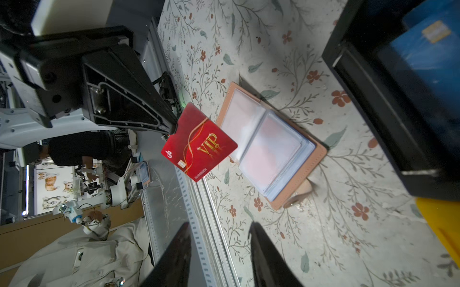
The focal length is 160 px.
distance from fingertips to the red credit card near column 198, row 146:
7.9 cm
